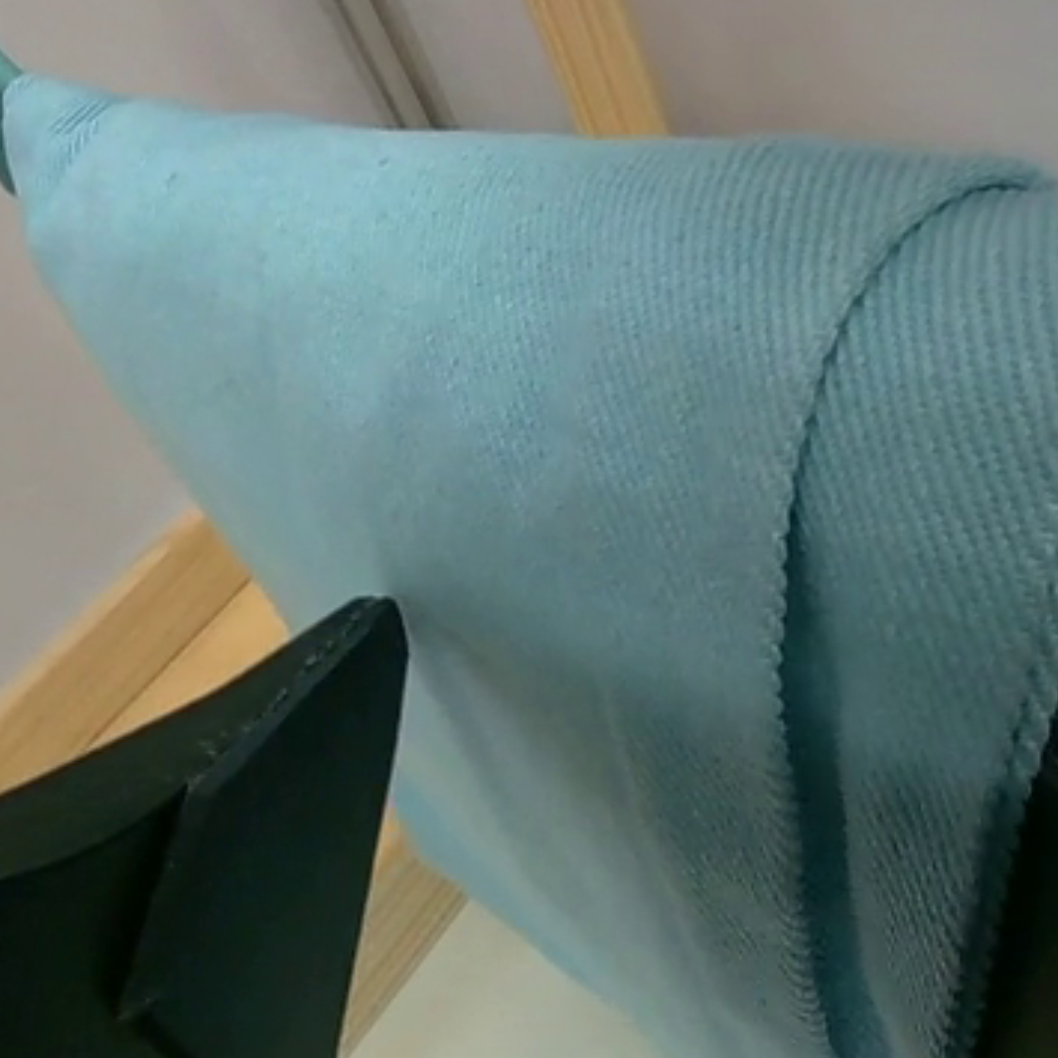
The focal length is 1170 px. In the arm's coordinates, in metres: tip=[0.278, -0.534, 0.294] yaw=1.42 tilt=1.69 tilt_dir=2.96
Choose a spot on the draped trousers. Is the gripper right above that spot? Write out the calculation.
Draped trousers: at (645, 505)
Spot straight below the gripper: (633, 625)
Gap right in the picture ~ 0.014 m
Gap up in the picture ~ -0.018 m, ignoring height (the point only appears above the landing spot because of the viewpoint)
Picture right, in the arm's axes = (cos(yaw), sin(yaw)) = (cos(1.42), sin(1.42)) = (0.150, 0.989)
Picture up, in the arm's axes = (-sin(yaw), cos(yaw)) = (-0.989, 0.150)
Move = gap right * picture right + gap up * picture up = 0.014 * (0.150, 0.989) + (-0.018) * (-0.989, 0.150) = (0.020, 0.011) m
New position = tip + move = (0.278, -0.534) + (0.020, 0.011) = (0.298, -0.523) m
Length of the move = sqrt(0.020**2 + 0.011**2) = 0.023 m
Lined up (within 0.02 m)? 0.023 >= 0.02, so no
